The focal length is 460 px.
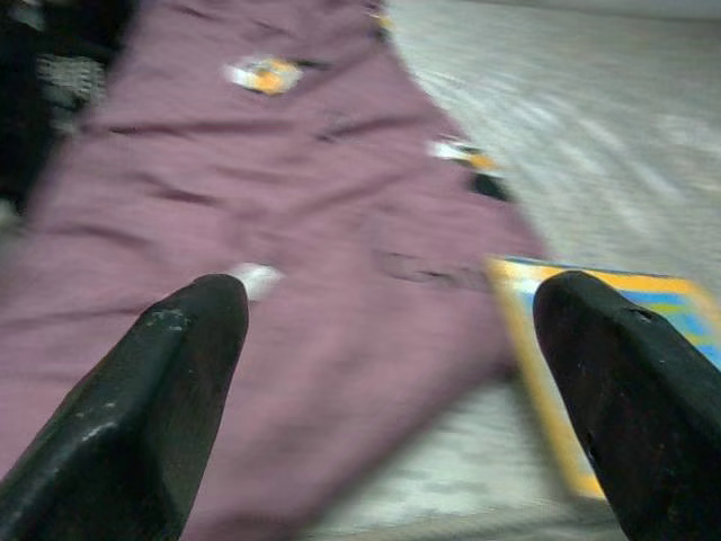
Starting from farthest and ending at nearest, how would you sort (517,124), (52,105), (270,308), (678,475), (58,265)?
(52,105) → (517,124) → (58,265) → (270,308) → (678,475)

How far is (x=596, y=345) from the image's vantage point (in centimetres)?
7.7

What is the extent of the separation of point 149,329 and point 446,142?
486 mm

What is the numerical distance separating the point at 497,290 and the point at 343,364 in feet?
0.416

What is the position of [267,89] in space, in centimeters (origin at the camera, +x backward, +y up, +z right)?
(-58.6, 23.2, -12.2)

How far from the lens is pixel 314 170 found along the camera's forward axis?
1.400 ft

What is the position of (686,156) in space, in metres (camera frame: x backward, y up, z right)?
(-0.620, 0.156, 0.441)

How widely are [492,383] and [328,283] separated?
124 mm

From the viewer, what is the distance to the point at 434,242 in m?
0.320

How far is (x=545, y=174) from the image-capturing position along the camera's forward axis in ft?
1.732

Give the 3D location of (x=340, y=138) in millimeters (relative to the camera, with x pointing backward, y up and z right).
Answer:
(-481, 139, -23)

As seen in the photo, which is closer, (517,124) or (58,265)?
(58,265)

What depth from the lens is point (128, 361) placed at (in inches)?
2.49

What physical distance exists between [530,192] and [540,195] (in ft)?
0.036

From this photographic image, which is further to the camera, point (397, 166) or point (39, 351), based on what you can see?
point (397, 166)

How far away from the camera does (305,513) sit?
0.186 m

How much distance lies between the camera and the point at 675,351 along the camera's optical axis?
6.5 cm

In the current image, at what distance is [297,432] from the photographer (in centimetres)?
19.3

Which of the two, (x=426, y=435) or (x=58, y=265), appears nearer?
(x=426, y=435)

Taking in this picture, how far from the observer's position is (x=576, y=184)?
20.37 inches

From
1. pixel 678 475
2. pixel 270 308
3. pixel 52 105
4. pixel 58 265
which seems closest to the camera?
pixel 678 475

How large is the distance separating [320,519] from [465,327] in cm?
12.3

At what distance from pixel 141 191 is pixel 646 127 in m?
0.701
